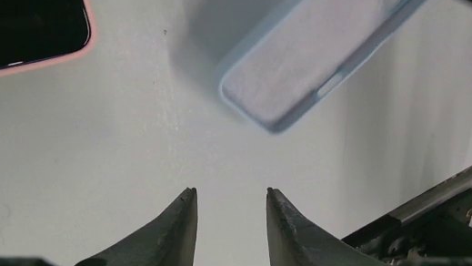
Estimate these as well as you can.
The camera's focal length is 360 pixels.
The forward offset of the phone @ x=17, y=11 from the gripper's fingertips along the approach axis is 0.067 metres.
The phone @ x=17, y=11 is positioned to the gripper's left.
